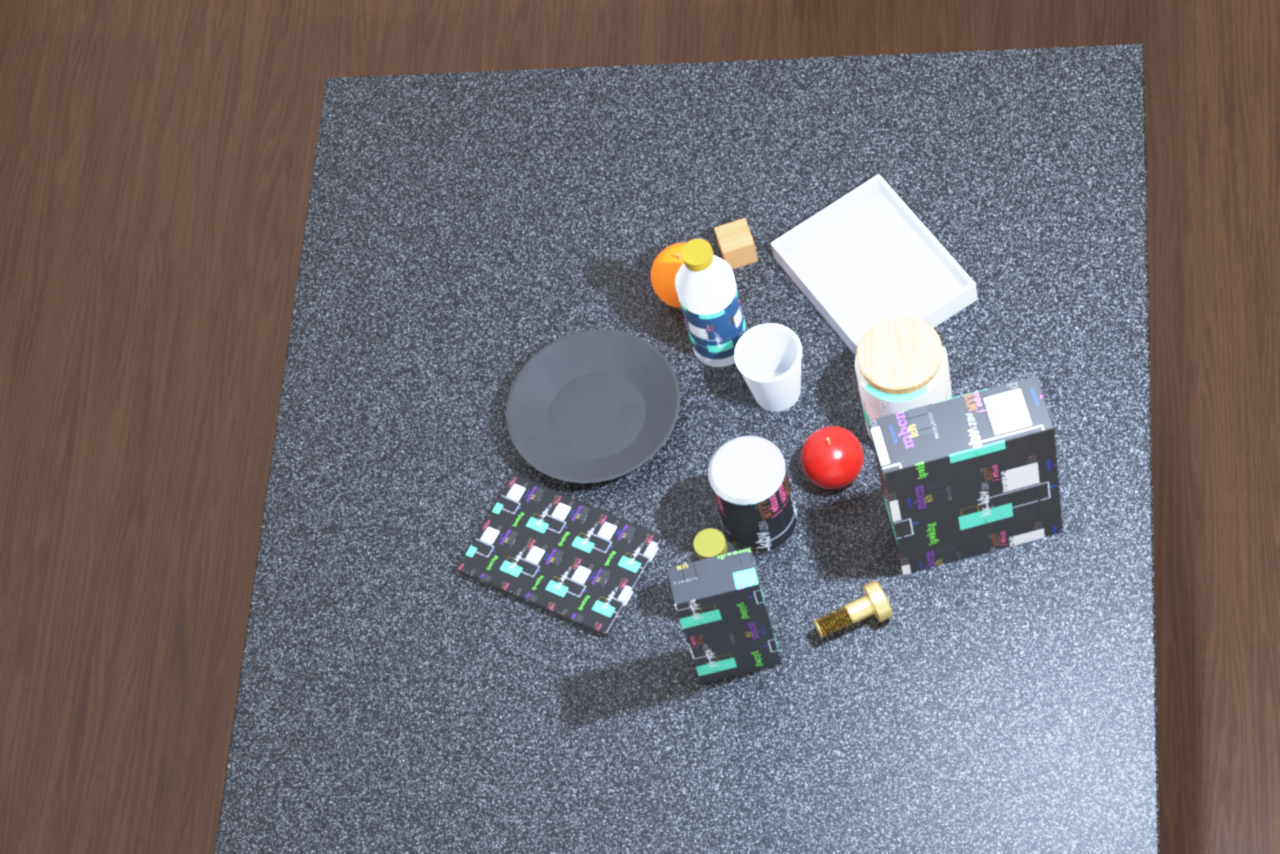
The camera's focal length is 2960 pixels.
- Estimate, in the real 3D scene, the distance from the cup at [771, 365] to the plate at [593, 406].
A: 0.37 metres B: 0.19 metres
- B
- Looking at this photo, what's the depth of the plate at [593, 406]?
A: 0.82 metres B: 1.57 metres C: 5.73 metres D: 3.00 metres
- D
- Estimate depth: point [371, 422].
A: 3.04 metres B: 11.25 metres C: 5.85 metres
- A
